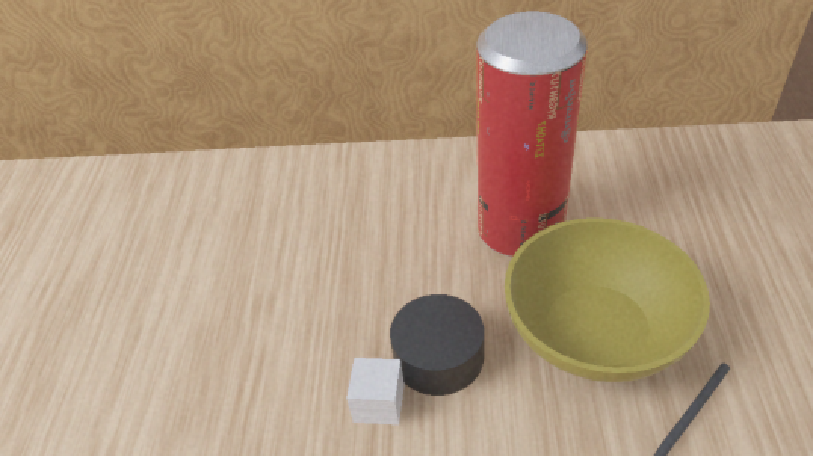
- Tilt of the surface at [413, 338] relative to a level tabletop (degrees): 0 degrees
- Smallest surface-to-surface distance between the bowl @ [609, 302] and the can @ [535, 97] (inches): 0.3 in
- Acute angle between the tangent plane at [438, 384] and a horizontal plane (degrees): 90 degrees
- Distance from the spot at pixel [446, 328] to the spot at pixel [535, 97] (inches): 4.8 in
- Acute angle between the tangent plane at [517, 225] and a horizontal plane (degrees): 90 degrees
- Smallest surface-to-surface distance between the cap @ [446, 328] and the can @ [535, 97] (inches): 2.2 in
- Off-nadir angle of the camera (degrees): 45 degrees
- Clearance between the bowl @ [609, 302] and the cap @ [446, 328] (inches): 0.6 in
